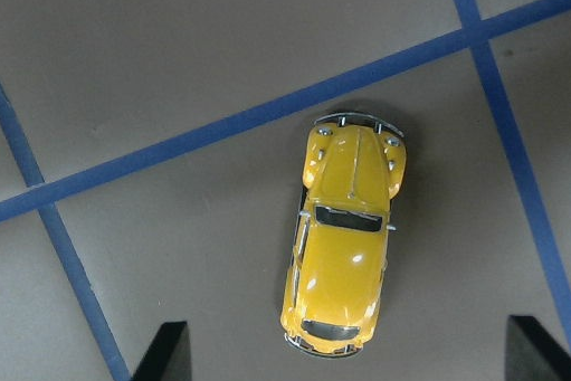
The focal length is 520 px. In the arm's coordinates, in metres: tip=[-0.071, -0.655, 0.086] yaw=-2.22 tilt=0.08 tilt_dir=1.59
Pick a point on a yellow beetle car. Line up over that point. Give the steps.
Yellow beetle car: at (357, 156)
Where the gripper would land: (341, 265)
Gap right in the picture ≈ 0.007 m
Gap up in the picture ≈ 0.044 m
Picture right, in the arm's axes = (cos(yaw), sin(yaw)) = (cos(-2.22), sin(-2.22)) = (-0.605, -0.797)
Picture up, in the arm's axes = (-sin(yaw), cos(yaw)) = (0.797, -0.605)
Move = gap right · picture right + gap up · picture up = 0.007 · (-0.605, -0.797) + 0.044 · (0.797, -0.605) = (0.031, -0.032) m
New position = tip + move = (-0.071, -0.655) + (0.031, -0.032) = (-0.040, -0.687) m
Distance to move = √(0.031² + (-0.032)²) = 0.045 m
Lined up to begin with (within 0.02 m)? 0.045 ≥ 0.02, so no
